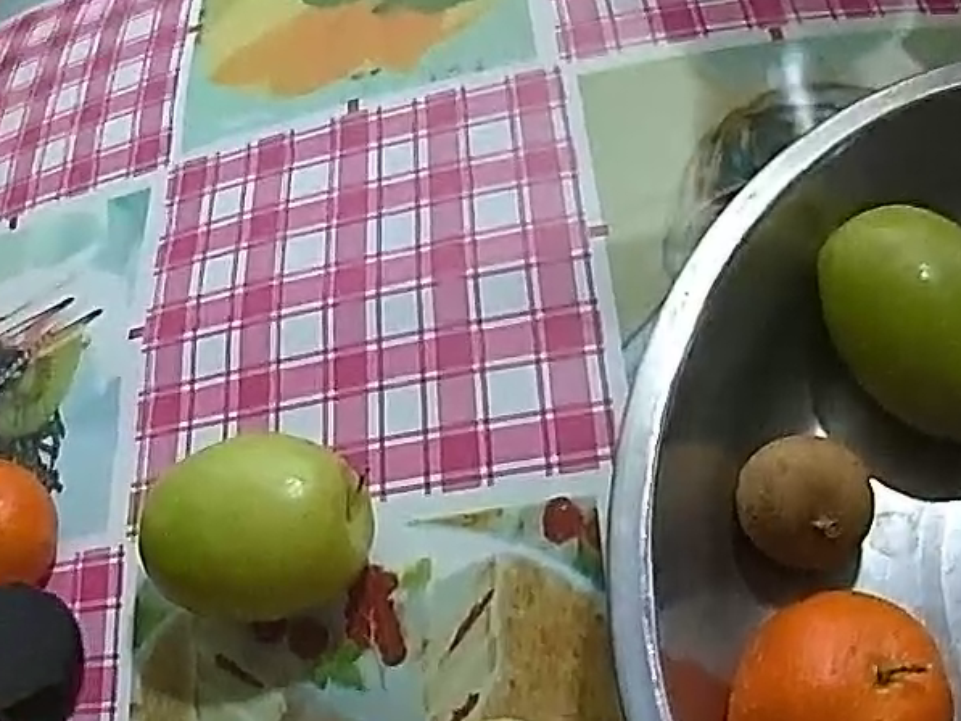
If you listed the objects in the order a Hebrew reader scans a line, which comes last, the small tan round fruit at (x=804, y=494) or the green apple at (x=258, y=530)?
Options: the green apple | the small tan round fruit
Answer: the green apple
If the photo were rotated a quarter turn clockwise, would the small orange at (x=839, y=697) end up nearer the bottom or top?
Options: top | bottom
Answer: bottom
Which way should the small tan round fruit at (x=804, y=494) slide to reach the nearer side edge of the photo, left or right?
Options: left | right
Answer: right
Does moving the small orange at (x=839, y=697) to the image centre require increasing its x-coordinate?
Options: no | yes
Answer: no
